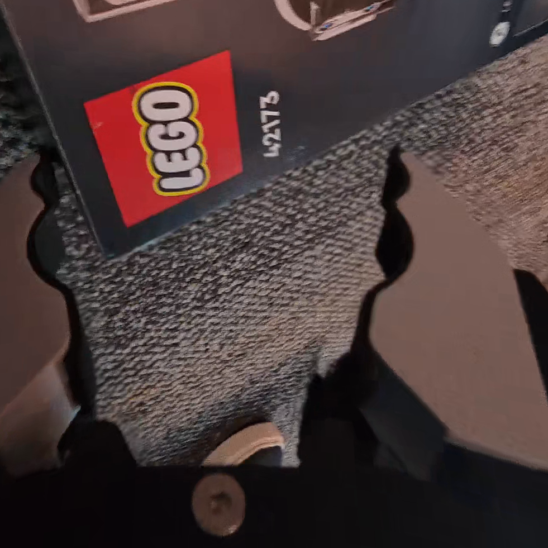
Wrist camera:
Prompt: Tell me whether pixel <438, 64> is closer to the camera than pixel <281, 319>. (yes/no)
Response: Yes

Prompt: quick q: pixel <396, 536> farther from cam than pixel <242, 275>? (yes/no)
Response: No

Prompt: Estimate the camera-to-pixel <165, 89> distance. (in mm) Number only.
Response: 102

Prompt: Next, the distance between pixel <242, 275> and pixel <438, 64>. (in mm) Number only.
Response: 175

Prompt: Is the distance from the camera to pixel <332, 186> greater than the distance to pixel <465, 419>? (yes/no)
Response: Yes

